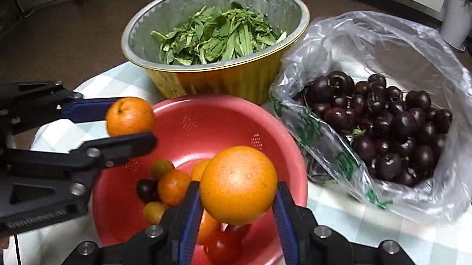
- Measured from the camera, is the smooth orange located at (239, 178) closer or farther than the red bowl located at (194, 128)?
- Closer.
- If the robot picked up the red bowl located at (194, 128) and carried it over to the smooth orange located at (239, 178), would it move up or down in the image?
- Down.
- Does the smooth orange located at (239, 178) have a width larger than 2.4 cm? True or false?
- True.
